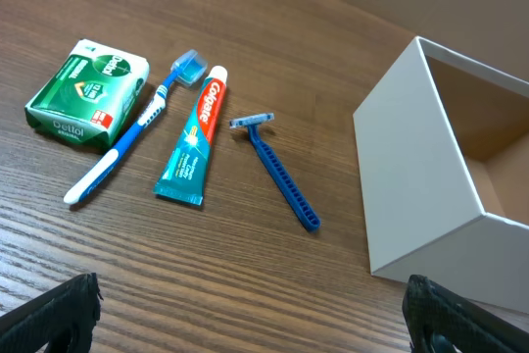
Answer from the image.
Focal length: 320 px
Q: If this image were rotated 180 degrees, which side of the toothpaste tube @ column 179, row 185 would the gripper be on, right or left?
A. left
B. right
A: A.
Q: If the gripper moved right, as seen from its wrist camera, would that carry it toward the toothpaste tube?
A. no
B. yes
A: A.
